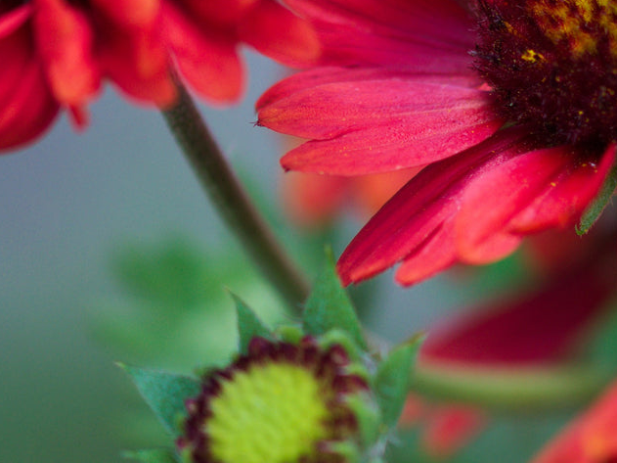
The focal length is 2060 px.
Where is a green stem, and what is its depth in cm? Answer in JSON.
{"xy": [235, 200], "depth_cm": 17.4}
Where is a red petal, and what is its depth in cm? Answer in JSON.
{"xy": [376, 121], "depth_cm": 17.3}
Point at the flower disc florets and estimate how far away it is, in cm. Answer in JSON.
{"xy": [612, 45], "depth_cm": 17.9}
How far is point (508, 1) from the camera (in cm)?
18.3
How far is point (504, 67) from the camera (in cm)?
18.2
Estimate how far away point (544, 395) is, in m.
0.213
